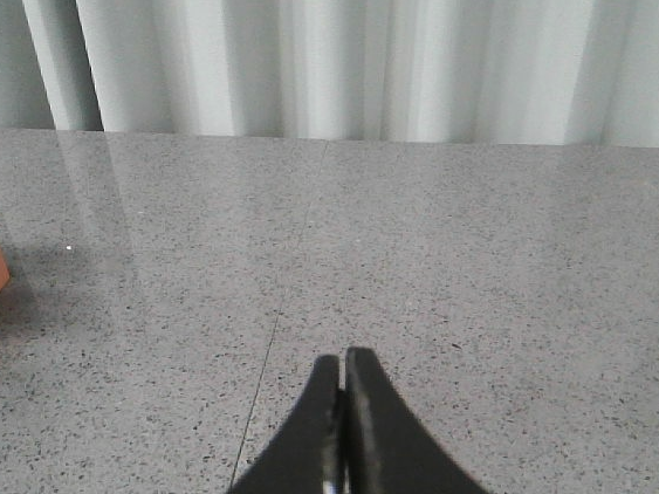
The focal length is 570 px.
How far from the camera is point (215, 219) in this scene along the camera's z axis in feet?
1.743

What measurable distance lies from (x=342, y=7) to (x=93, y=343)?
1.421 feet

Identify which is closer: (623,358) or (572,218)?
(623,358)

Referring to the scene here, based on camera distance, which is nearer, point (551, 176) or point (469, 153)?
point (551, 176)

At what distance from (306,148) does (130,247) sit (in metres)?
0.258

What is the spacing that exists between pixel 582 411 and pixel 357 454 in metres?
0.292

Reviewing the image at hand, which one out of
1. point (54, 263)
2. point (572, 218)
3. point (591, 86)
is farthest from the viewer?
point (591, 86)

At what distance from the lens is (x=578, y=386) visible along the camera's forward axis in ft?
1.154

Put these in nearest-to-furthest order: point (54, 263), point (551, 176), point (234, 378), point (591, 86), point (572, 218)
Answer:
point (234, 378) → point (54, 263) → point (572, 218) → point (551, 176) → point (591, 86)

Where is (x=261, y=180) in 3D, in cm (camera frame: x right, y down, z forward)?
(-7.1, -6.9, 60.1)

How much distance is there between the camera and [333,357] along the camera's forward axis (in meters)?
0.109

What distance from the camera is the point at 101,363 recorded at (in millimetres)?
373

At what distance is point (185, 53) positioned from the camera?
0.672 meters

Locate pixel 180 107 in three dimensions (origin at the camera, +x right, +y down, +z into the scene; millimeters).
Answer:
(-185, -174, 718)

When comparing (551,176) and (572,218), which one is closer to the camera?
(572,218)

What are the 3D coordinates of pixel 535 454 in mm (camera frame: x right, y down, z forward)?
(110, 111, 311)

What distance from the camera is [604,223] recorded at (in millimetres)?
520

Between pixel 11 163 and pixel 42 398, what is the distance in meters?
0.388

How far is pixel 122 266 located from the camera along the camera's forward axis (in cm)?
46.7

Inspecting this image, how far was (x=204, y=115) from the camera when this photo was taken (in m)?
0.706

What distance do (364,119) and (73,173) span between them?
0.335m

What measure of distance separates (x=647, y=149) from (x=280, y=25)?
446 mm

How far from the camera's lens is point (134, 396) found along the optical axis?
0.349 m
